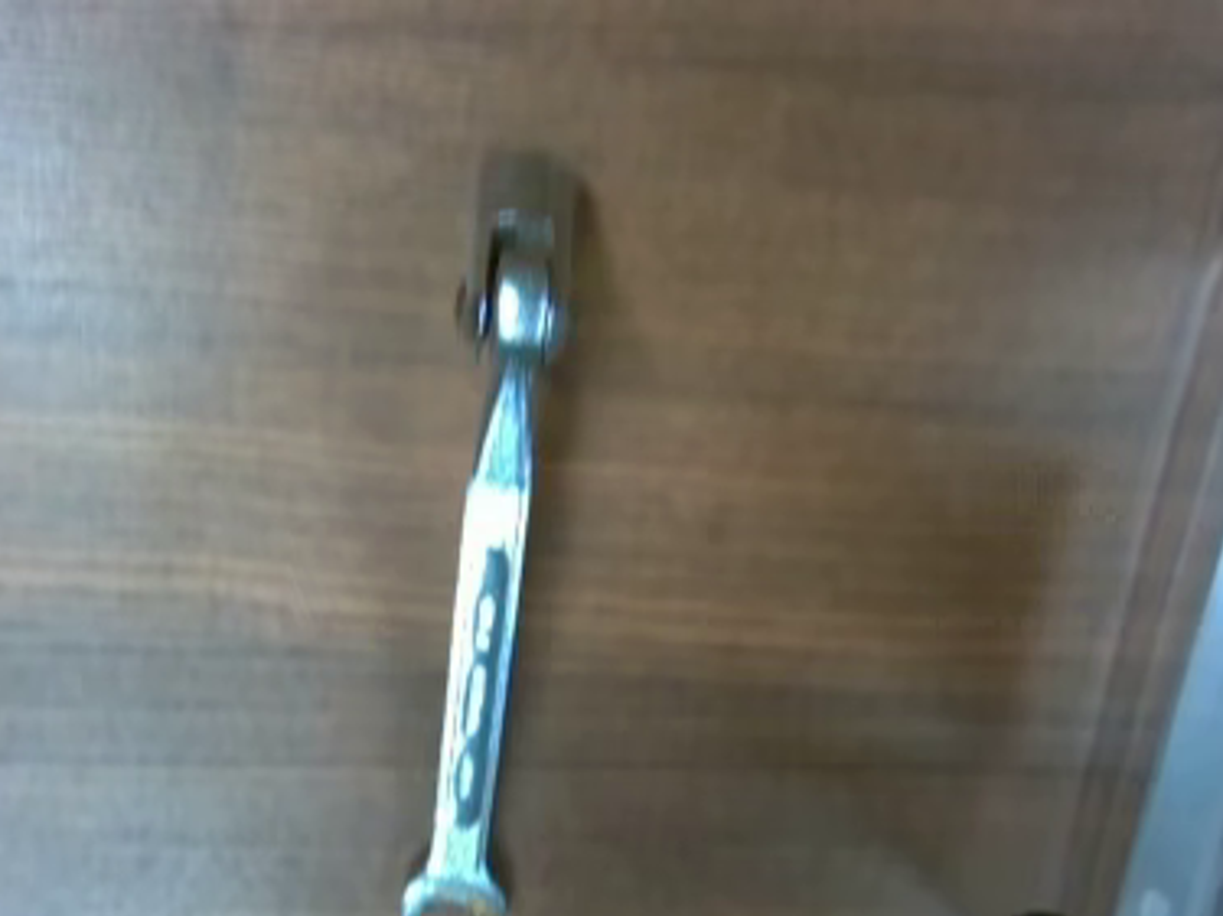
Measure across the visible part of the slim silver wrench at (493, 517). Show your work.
True size ≈ 13.4 cm
Opposite edges: (456, 903), (528, 156)
Size in pixels = √((528 − 456)² + (903 − 156)²) = 750 px
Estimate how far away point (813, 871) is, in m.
0.208
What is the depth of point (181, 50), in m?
0.166
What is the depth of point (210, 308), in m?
0.177
